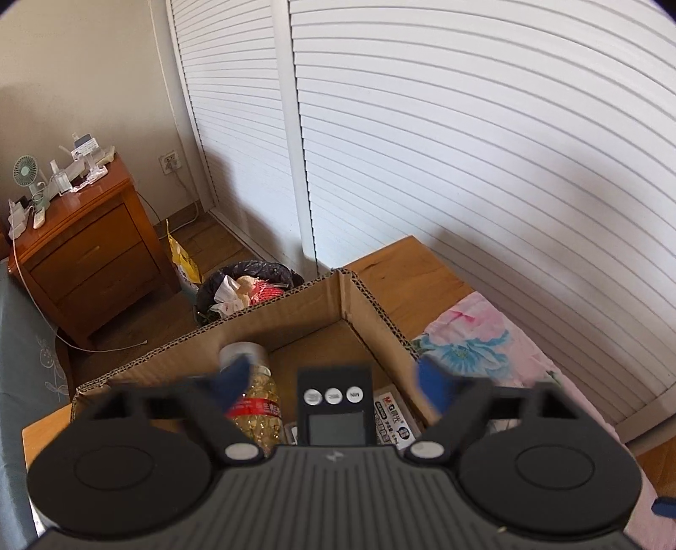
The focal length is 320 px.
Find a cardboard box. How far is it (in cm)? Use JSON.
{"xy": [327, 321], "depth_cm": 27.3}
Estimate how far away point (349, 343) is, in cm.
26.4
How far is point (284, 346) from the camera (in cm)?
26.8
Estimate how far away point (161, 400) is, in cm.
7.9
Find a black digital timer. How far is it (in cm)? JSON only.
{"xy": [336, 396], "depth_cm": 13.0}
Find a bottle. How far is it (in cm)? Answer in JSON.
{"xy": [257, 413], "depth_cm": 18.5}
